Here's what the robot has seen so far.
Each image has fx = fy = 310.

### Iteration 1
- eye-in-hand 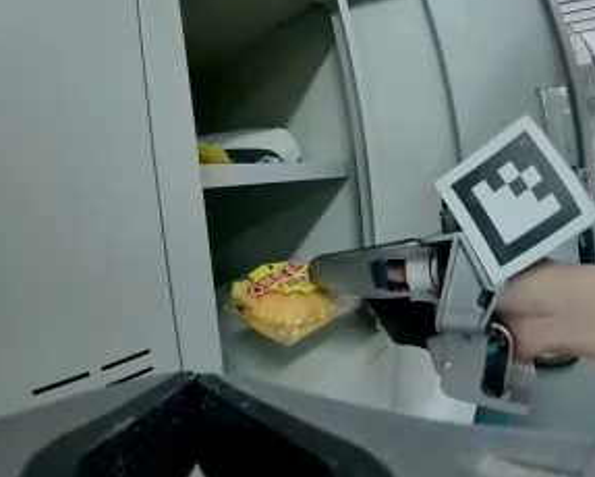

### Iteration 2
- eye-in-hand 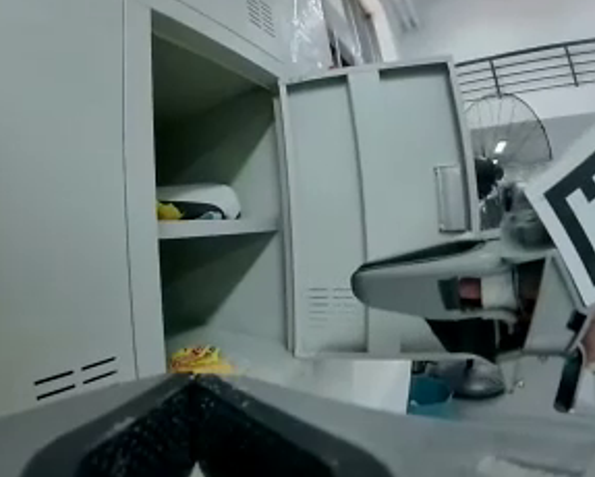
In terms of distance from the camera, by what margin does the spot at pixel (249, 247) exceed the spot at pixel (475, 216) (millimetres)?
127 millimetres
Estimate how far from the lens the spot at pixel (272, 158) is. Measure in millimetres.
516 millimetres
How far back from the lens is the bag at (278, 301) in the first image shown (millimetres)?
251 millimetres
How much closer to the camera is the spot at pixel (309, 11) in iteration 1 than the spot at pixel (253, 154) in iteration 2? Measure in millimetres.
131 millimetres
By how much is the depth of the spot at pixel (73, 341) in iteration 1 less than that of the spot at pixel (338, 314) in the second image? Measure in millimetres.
348 millimetres
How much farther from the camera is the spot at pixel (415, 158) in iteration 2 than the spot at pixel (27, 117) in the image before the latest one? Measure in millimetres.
346 millimetres
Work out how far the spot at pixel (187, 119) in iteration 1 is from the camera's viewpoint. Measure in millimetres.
169 millimetres
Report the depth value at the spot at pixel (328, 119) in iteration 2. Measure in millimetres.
453 millimetres
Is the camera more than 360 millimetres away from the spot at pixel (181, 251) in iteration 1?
No
